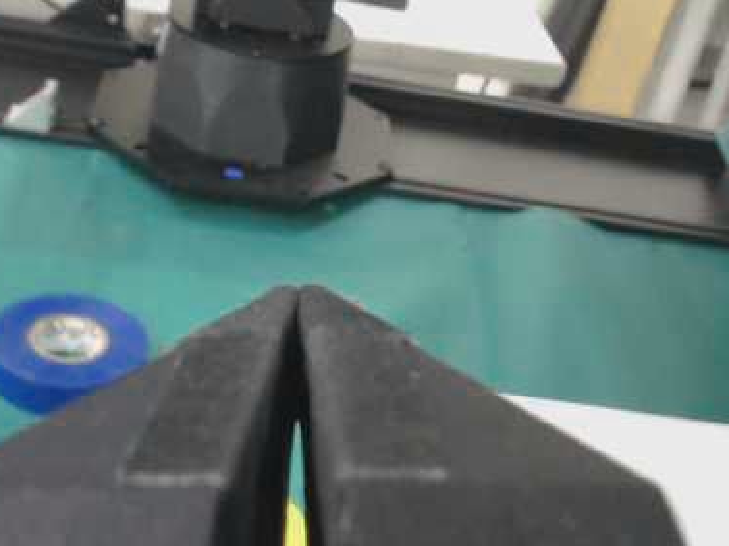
[INFO] estimated 3D distance, the spot at pixel 49,54 to the spot at pixel 533,163: 0.357 metres.
[INFO] greater camera distance (the spot at pixel 363,184, the spot at pixel 623,74): The spot at pixel 623,74.
[INFO] z offset the spot at pixel 533,163 from the spot at pixel 269,226: 0.163 metres.
[INFO] measured distance the spot at pixel 623,74 to the spot at pixel 363,184: 1.764 metres.
[INFO] farther-by the spot at pixel 525,141 vs the spot at pixel 276,166: 0.160 metres.
